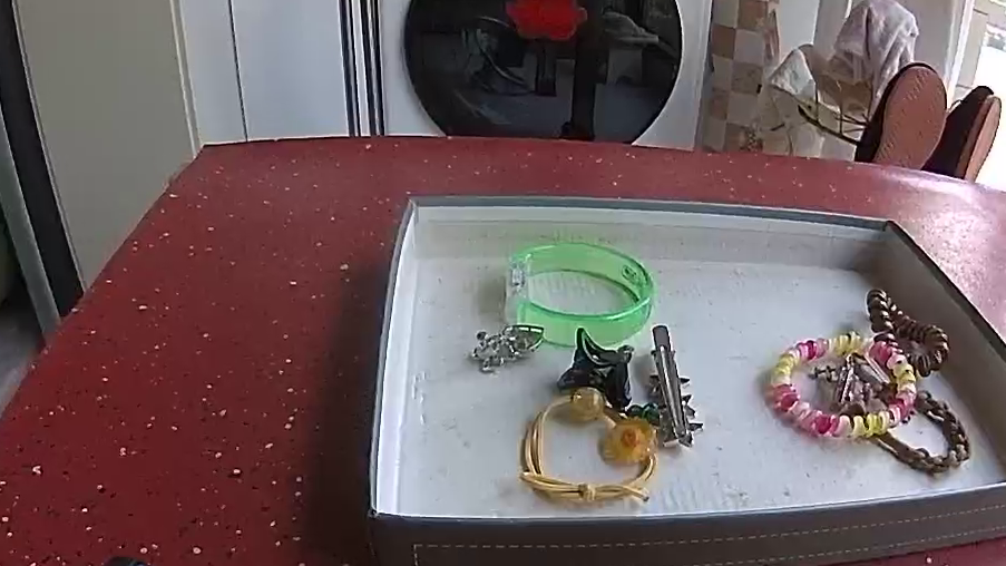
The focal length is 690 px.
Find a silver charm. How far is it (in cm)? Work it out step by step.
Pixel: (505, 344)
Endpoints: (471, 355), (543, 339)
Size in pixels = sqrt((543 - 471)^2 + (355 - 339)^2) = 74 px
Actual size: about 3.3 cm
Depth = focal length * actual size / size in pixels = 690 * 3.3 / 74 = 30.8 cm
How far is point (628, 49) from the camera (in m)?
1.117
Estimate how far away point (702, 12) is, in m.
1.076
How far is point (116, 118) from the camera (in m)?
0.891
